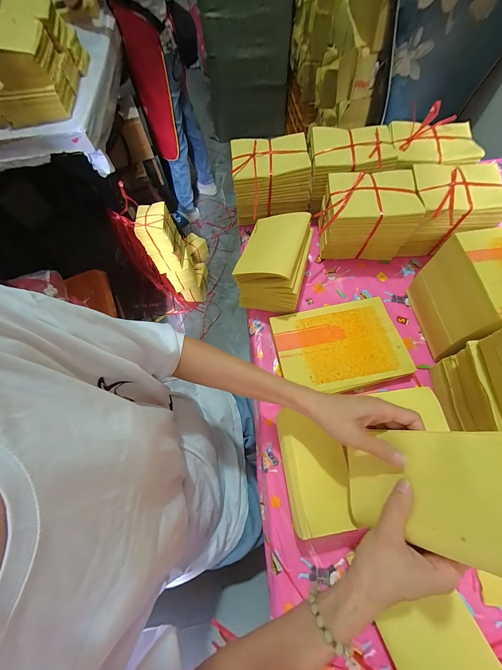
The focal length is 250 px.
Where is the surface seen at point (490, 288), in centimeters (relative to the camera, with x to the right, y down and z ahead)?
(34.2, -6.6, 35.5)

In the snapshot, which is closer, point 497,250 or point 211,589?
point 497,250

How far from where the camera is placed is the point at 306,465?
1.153 feet

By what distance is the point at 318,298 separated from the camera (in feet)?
1.771

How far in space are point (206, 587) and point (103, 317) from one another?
2.499 feet

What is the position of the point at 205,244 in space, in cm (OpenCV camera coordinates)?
(-27.2, -53.7, 147.3)

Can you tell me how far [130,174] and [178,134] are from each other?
30.6 cm

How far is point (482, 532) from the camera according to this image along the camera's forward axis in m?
0.200

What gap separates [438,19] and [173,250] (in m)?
1.135

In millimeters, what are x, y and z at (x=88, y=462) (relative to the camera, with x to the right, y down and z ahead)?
(-126, 99, 193)

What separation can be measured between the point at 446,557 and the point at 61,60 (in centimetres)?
131.1

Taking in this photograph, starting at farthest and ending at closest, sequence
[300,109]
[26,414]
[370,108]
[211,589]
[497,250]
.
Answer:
1. [300,109]
2. [370,108]
3. [211,589]
4. [497,250]
5. [26,414]

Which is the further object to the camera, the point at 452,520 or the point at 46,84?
the point at 46,84

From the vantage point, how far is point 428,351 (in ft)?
1.585

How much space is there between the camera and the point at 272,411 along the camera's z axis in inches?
17.33

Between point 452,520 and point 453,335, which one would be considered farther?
point 453,335

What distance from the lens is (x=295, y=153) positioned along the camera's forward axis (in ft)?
1.707

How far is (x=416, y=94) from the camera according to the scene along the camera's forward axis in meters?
0.904

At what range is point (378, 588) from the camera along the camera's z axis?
0.232 m

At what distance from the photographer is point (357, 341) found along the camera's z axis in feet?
1.548

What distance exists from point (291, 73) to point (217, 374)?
6.597 feet

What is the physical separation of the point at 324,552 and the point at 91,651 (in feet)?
1.018

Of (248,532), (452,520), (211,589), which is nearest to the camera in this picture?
(452,520)
